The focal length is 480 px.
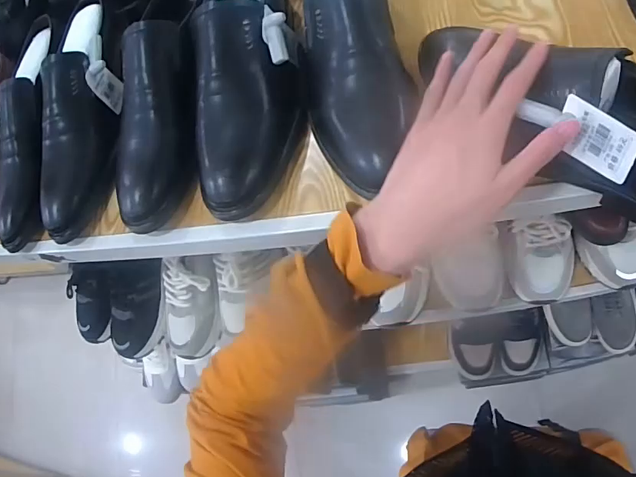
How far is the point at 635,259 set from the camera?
0.56m

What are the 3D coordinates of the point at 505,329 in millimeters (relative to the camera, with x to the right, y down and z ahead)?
(385, 202, 937)

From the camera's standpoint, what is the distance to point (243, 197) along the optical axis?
0.40 m

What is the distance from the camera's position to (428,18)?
43.7 cm

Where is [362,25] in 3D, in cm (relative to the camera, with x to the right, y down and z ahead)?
(3.0, -17.2, 35.8)

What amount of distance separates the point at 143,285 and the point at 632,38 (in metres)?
0.79

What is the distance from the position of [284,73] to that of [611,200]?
0.985ft

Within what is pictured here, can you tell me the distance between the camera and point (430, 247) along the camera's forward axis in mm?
284

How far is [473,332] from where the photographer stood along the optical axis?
97.4 cm

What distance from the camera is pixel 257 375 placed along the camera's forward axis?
13.12 inches

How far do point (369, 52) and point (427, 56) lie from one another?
0.05 m

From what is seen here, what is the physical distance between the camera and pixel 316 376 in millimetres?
332

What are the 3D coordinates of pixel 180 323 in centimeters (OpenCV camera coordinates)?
(-22.9, 14.0, 74.6)

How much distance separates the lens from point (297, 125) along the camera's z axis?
0.41 m

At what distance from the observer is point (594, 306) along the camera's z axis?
0.83 meters
